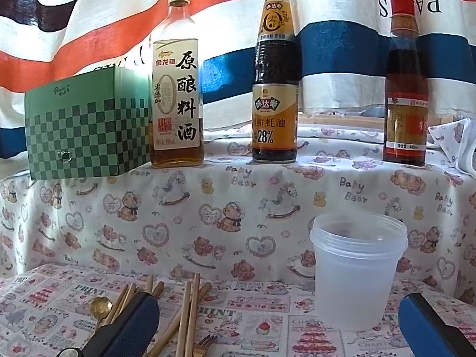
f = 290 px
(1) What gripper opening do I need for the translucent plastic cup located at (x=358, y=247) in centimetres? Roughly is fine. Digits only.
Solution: 8
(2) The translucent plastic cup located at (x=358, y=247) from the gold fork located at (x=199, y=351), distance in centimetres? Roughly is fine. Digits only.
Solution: 17
